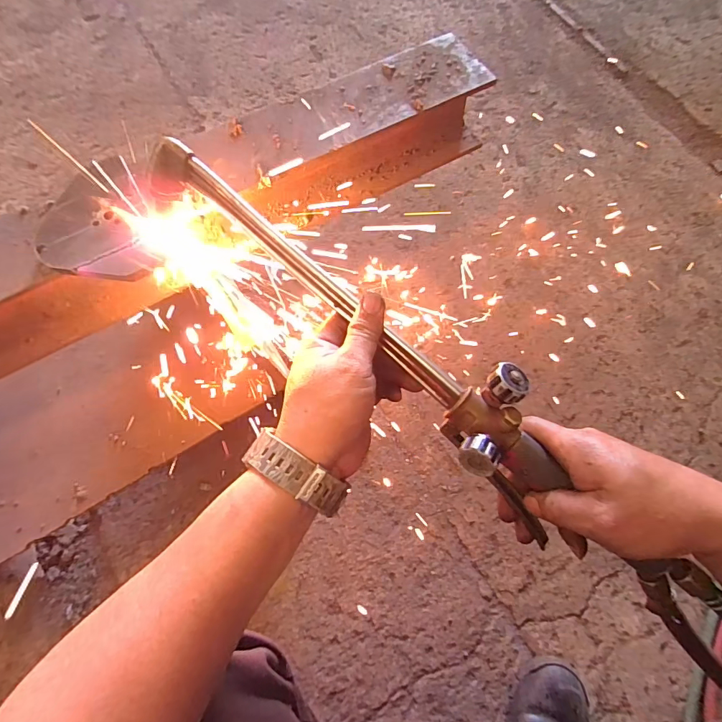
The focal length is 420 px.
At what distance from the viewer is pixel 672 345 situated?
743mm

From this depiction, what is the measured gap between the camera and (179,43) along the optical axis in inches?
42.49

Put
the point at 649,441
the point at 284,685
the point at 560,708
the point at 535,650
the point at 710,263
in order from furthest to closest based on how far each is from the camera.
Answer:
1. the point at 710,263
2. the point at 649,441
3. the point at 535,650
4. the point at 560,708
5. the point at 284,685

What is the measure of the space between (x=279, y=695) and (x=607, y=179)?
106.9cm

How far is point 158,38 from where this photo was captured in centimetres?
108.6

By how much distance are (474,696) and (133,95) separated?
1.376 meters

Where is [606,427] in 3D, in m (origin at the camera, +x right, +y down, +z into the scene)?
(0.432, 0.115, 0.708)

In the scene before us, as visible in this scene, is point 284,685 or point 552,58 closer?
point 284,685

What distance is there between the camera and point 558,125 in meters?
0.949

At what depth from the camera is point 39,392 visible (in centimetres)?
64.7

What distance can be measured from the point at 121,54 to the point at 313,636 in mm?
1345

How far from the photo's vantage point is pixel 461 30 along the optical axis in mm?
1063

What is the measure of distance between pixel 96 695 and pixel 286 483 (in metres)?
0.133

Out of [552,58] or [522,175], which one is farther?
[552,58]

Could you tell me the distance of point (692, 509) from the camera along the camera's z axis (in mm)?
233

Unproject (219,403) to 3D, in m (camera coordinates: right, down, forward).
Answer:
(-0.198, 0.060, 0.628)

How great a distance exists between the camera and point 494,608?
0.643 meters

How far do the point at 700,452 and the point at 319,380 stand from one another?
0.738m

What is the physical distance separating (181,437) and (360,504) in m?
0.299

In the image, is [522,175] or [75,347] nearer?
[75,347]

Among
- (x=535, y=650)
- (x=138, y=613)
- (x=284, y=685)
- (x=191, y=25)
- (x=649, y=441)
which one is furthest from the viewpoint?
(x=191, y=25)

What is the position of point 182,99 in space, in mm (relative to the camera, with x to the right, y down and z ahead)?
(-413, -618, 1016)

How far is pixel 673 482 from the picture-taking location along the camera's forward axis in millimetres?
239
